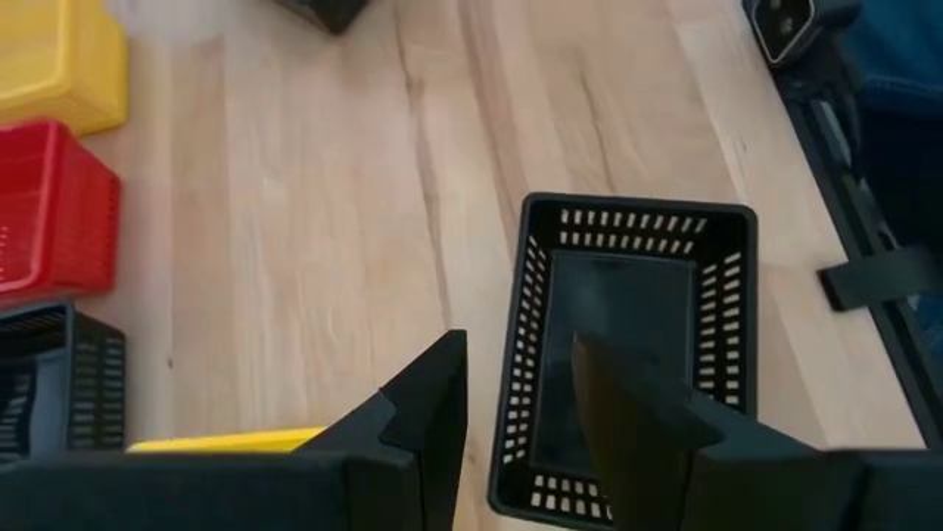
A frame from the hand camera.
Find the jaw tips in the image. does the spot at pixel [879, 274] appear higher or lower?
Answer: higher
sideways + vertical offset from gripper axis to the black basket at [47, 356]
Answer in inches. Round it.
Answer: left 12 in; down 4 in
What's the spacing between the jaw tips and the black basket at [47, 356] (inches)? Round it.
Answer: roughly 14 in
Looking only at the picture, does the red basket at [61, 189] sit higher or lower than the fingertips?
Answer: higher
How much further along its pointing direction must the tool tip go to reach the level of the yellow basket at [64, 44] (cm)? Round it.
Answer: roughly 25 cm
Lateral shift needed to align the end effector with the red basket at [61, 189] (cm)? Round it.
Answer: left 27 cm
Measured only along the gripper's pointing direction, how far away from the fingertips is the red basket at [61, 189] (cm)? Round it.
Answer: roughly 20 cm
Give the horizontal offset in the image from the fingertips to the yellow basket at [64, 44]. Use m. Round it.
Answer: left 0.28 m
